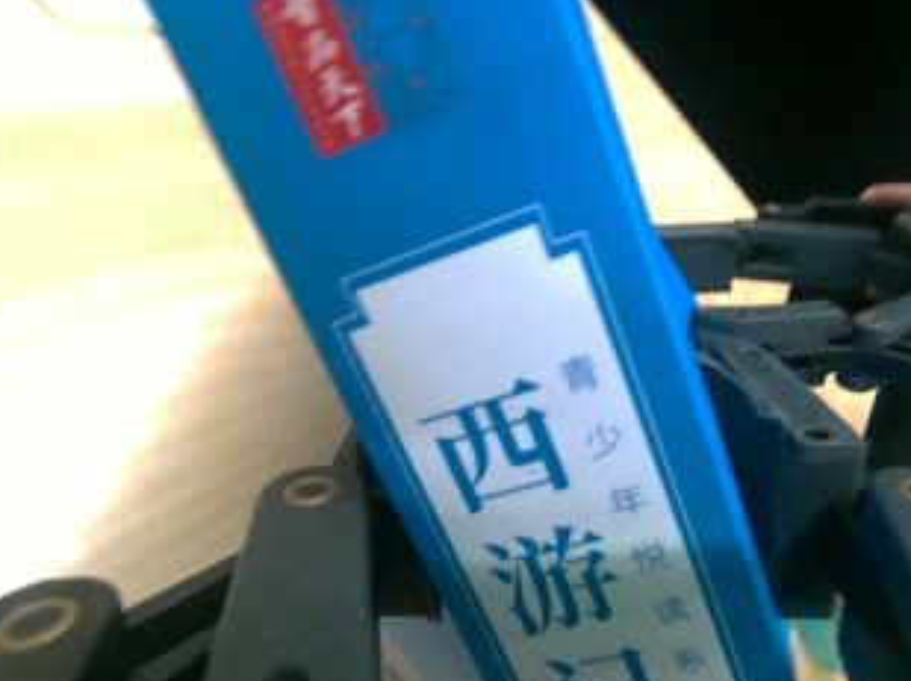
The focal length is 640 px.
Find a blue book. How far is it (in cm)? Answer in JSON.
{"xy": [408, 110], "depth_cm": 5.7}
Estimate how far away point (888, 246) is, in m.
0.214
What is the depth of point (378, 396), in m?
0.068
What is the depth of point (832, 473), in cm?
7.2
